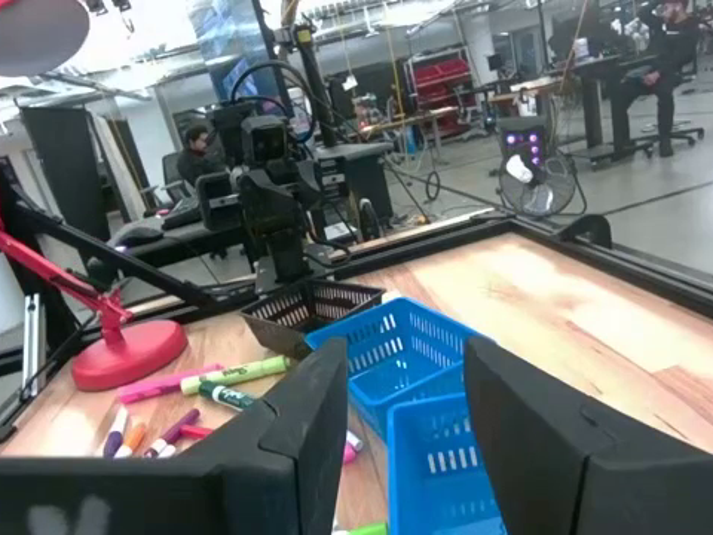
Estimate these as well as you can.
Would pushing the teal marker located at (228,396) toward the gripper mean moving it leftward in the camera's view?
No
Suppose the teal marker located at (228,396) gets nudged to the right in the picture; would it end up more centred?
Yes
